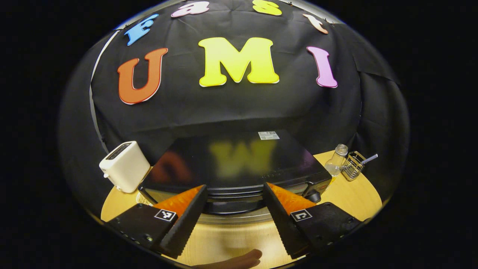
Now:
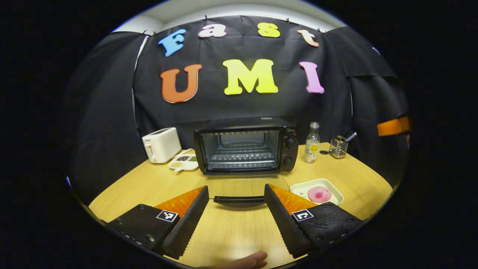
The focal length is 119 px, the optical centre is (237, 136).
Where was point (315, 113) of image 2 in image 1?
[324, 113]
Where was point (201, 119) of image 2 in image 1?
[168, 126]
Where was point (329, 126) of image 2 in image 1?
[335, 128]
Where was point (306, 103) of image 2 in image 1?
[316, 100]
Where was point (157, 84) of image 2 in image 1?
[114, 83]
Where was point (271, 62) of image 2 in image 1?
[270, 42]
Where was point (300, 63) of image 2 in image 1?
[308, 48]
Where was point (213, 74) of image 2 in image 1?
[183, 59]
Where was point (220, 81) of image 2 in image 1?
[193, 68]
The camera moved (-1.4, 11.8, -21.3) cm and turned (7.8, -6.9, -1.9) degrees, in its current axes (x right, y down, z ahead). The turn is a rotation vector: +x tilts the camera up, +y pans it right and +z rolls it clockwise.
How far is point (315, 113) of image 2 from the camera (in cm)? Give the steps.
In image 1: (324, 113)
Lens distortion: too large to triangulate
Depth by eye ≈ 64.7 cm
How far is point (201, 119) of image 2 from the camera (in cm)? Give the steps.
In image 1: (168, 126)
Lens distortion: too large to triangulate
Depth by eye ≈ 68.1 cm
